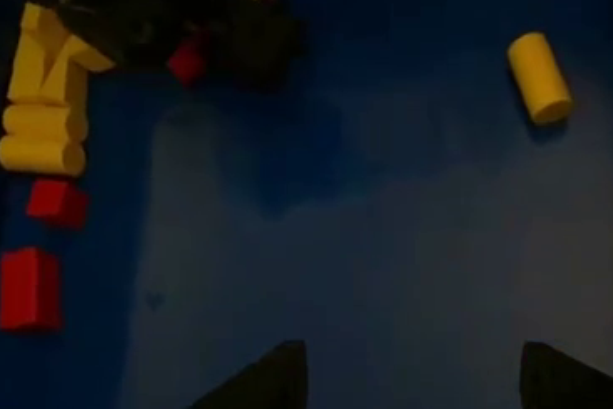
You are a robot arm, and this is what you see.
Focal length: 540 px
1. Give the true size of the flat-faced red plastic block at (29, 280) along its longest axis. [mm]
approximately 62 millimeters
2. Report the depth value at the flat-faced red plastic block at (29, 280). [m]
approximately 0.402 meters
